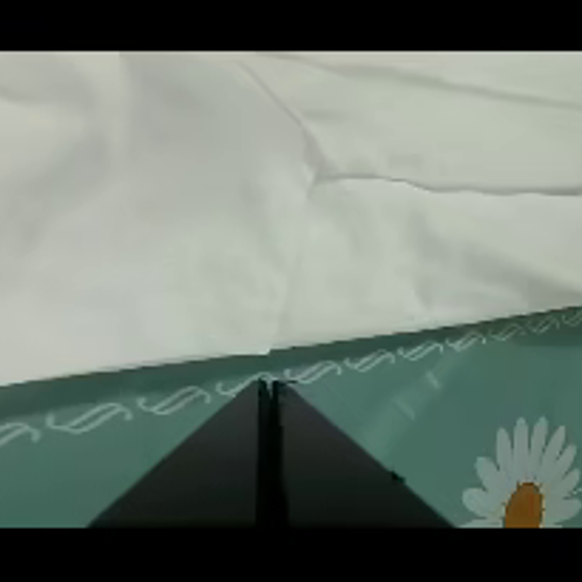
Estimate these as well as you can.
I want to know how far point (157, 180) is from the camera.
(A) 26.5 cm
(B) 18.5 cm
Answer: (A) 26.5 cm
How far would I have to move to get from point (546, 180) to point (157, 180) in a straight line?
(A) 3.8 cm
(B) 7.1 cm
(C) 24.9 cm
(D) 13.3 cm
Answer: (C) 24.9 cm
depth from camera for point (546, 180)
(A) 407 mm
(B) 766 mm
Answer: (A) 407 mm
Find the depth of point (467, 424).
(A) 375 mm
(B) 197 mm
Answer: (A) 375 mm
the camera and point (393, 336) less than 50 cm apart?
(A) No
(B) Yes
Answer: (B) Yes
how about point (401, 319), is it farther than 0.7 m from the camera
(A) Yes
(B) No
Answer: (B) No
